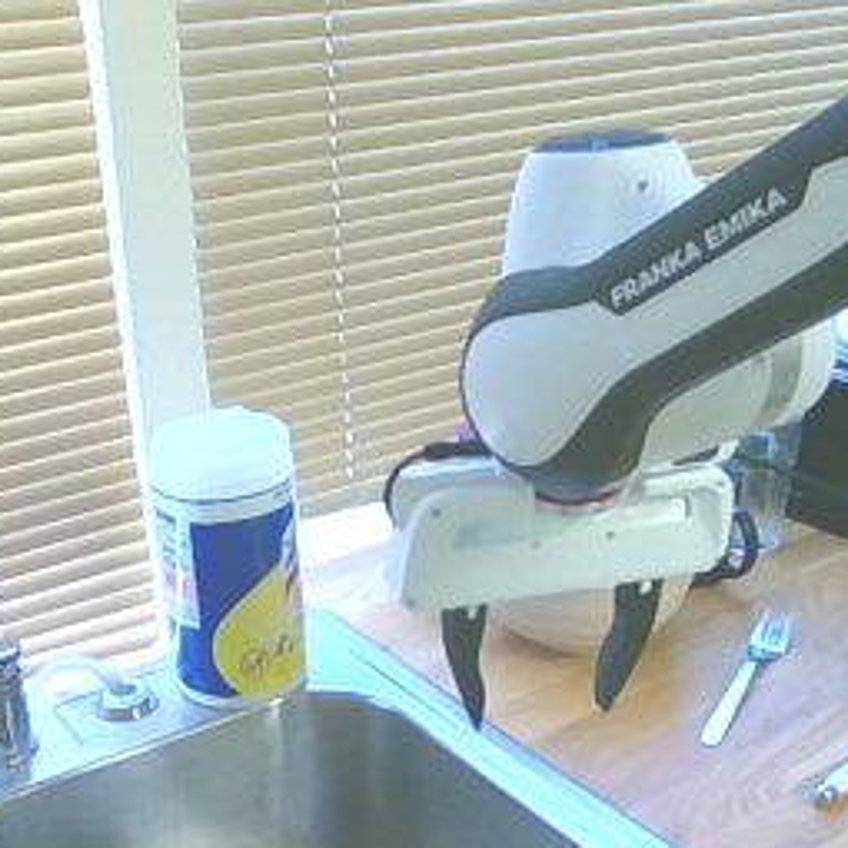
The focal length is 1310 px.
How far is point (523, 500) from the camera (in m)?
0.714
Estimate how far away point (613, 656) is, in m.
0.792
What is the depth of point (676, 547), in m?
0.756
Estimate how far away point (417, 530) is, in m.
0.706
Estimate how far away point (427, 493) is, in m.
0.703
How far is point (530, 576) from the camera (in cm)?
73.9
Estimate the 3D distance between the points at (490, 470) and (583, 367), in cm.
19.6
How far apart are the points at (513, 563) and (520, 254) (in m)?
0.176
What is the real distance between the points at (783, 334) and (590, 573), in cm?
29.8
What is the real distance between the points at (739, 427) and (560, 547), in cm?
16.8
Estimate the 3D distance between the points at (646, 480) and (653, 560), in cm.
6.1
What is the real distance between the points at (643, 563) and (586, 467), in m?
0.229
